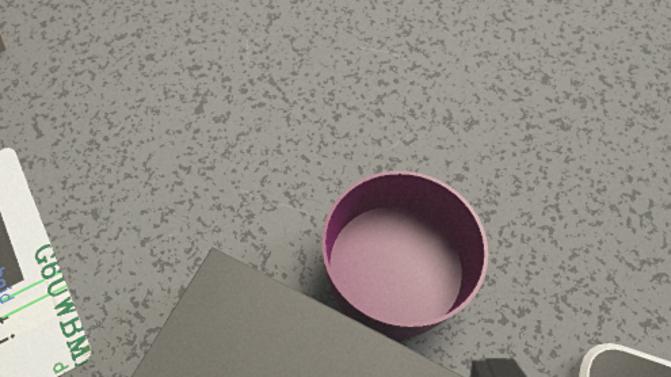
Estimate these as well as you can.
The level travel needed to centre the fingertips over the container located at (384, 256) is 2.6 inches.
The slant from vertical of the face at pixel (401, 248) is 90°.
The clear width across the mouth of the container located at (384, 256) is 1.8 inches.
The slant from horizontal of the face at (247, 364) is 0°.
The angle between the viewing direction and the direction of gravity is 26°.
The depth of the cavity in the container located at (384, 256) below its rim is 0.8 inches.
